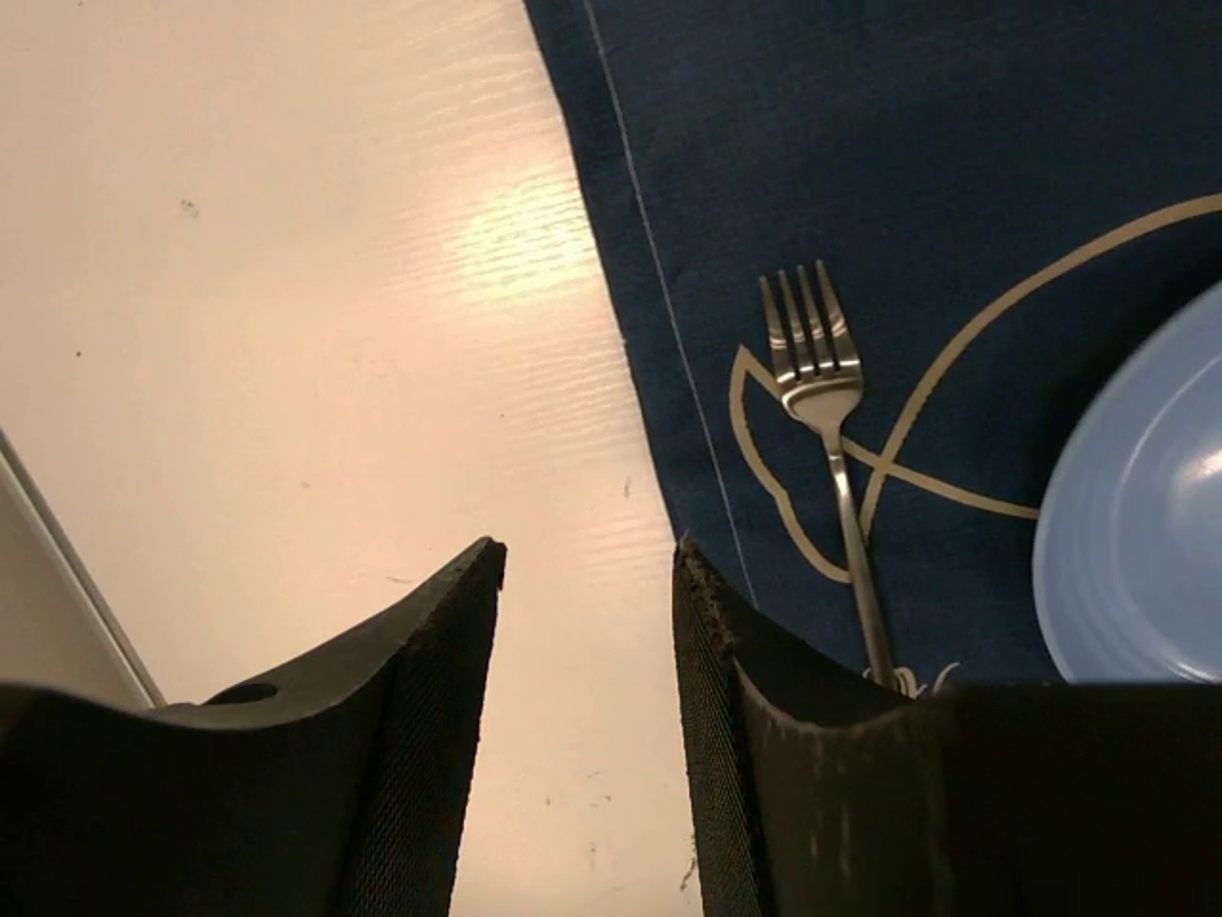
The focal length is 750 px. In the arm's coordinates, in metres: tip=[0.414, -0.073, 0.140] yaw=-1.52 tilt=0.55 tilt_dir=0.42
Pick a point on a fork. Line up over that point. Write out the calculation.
Fork: pixel (816, 363)
Spot straight below the gripper: (673, 389)
Offset right in the picture ≈ 0.047 m
Offset up in the picture ≈ 0.012 m
Picture right, in the arm's axes = (cos(yaw), sin(yaw)) = (cos(-1.52), sin(-1.52)) = (0.051, -0.999)
Picture up, in the arm's axes = (-sin(yaw), cos(yaw)) = (0.999, 0.051)
Move = offset right × picture right + offset up × picture up = 0.047 × (0.051, -0.999) + 0.012 × (0.999, 0.051) = (0.014, -0.046) m
New position = tip + move = (0.414, -0.073) + (0.014, -0.046) = (0.428, -0.119) m
Length of the move = √(0.014² + (-0.046)²) = 0.048 m
Lined up before moving (within 0.02 m)? 0.048 ≥ 0.02, so no
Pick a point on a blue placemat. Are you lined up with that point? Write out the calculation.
Blue placemat: pixel (999, 176)
Spot straight below the gripper: (673, 389)
Offset right in the picture ≈ 0.093 m
Offset up in the picture ≈ 0.069 m
Picture right, in the arm's axes = (cos(yaw), sin(yaw)) = (cos(-1.52), sin(-1.52)) = (0.051, -0.999)
Picture up, in the arm's axes = (-sin(yaw), cos(yaw)) = (0.999, 0.051)
Move = offset right × picture right + offset up × picture up = 0.093 × (0.051, -0.999) + 0.069 × (0.999, 0.051) = (0.074, -0.089) m
New position = tip + move = (0.414, -0.073) + (0.074, -0.089) = (0.488, -0.162) m
Length of the move = √(0.074² + (-0.089)²) = 0.116 m
Lined up (within 0.02 m)? 0.116 ≥ 0.02, so no
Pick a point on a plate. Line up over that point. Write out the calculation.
Plate: pixel (1127, 568)
Spot straight below the gripper: (673, 389)
Offset right in the picture ≈ 0.153 m
Offset up in the picture ≈ -0.051 m
Picture right, in the arm's axes = (cos(yaw), sin(yaw)) = (cos(-1.52), sin(-1.52)) = (0.051, -0.999)
Picture up, in the arm's axes = (-sin(yaw), cos(yaw)) = (0.999, 0.051)
Move = offset right × picture right + offset up × picture up = 0.153 × (0.051, -0.999) + (-0.051) × (0.999, 0.051) = (-0.043, -0.155) m
New position = tip + move = (0.414, -0.073) + (-0.043, -0.155) = (0.371, -0.228) m
Length of the move = √((-0.043)² + (-0.155)²) = 0.161 m
Lined up before moving (within 0.02 m)? 0.161 ≥ 0.02, so no
